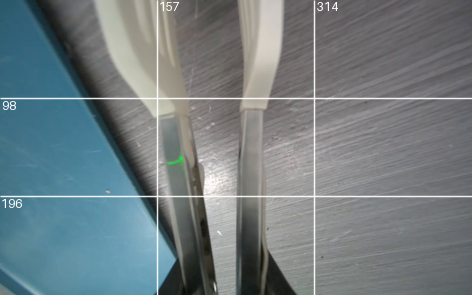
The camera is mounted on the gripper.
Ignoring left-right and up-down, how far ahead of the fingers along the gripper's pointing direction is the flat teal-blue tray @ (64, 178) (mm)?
about 56 mm

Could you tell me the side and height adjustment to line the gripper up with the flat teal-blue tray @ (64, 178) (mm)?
137 mm left, 3 mm up

